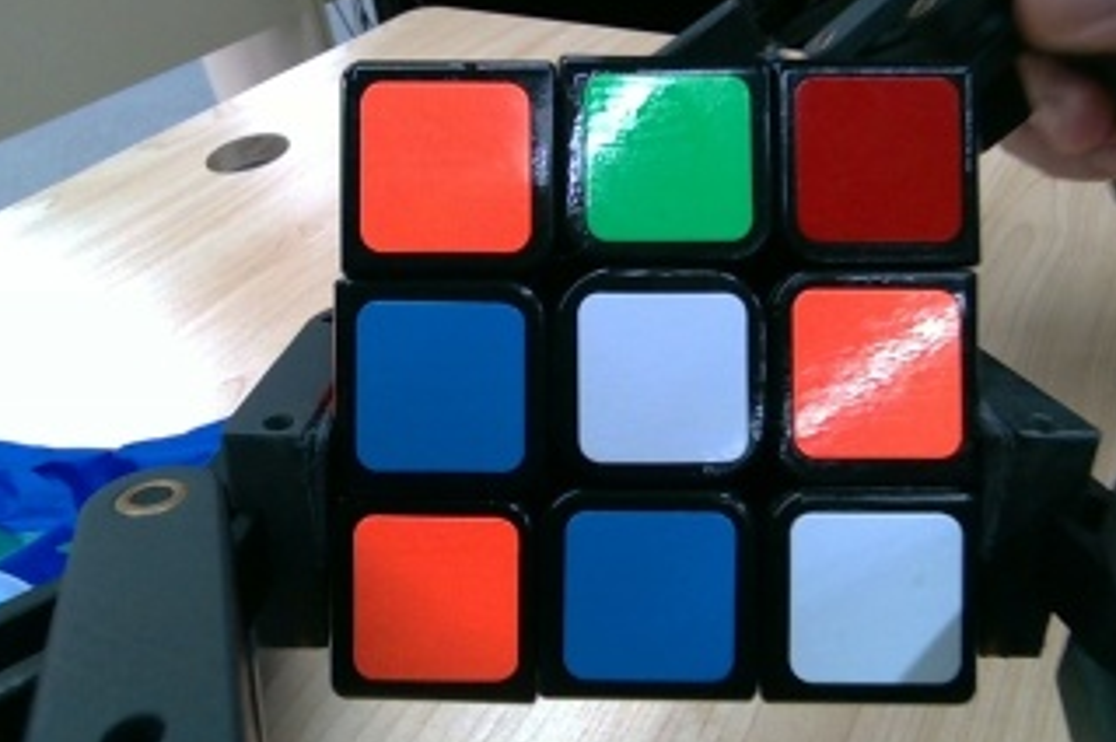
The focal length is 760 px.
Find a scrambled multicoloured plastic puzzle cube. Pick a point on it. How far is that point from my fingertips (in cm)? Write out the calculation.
Where the fingertips would meet: at (606, 382), depth ≈ 11.2 cm
Scrambled multicoloured plastic puzzle cube: at (655, 488), depth ≈ 7.3 cm
Forward = object depth - fingertip depth = 7.3 - 11.2 = -3.9 cm
Right of the fingertips ≈ 0.1 cm
Down from the fingertips ≈ 0.8 cm
Distance = sqrt(forward^2 + right^2 + down^2) = sqrt((-3.9)^2 + 0.1^2 + 0.8^2) = 4.0 cm
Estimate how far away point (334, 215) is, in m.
0.379
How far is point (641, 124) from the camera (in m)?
0.071
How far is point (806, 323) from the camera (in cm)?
7.2
